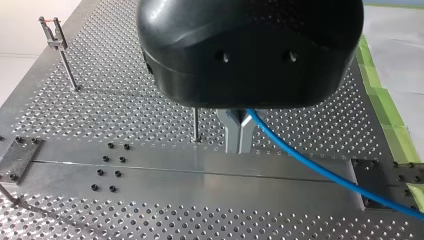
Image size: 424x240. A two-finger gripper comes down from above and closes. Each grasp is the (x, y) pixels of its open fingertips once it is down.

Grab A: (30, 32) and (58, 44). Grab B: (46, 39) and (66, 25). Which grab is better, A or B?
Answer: B

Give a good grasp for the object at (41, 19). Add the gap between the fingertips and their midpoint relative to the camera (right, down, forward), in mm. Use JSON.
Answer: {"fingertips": [[41, 39], [62, 24]], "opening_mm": 58, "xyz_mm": [-304, -178, 573]}

